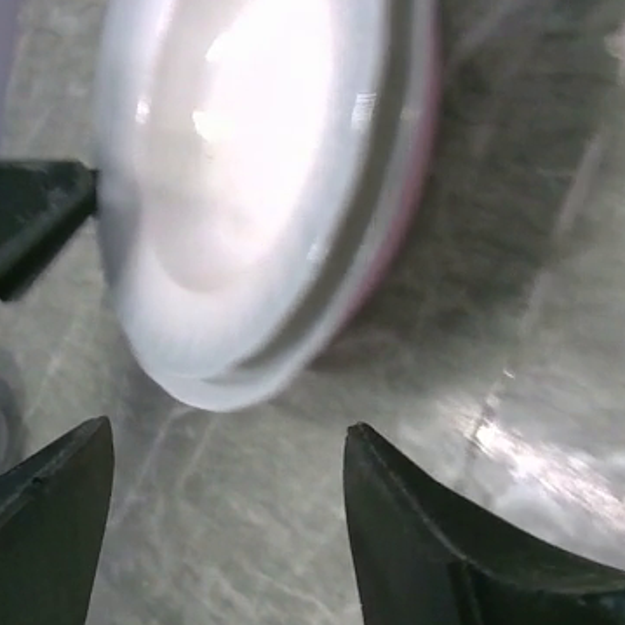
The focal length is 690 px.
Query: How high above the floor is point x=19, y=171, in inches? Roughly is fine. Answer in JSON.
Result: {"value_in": 4}
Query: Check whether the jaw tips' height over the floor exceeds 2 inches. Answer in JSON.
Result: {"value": true}
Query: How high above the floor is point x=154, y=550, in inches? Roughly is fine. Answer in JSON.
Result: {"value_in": 0}
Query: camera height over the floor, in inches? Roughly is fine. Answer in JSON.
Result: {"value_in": 8}
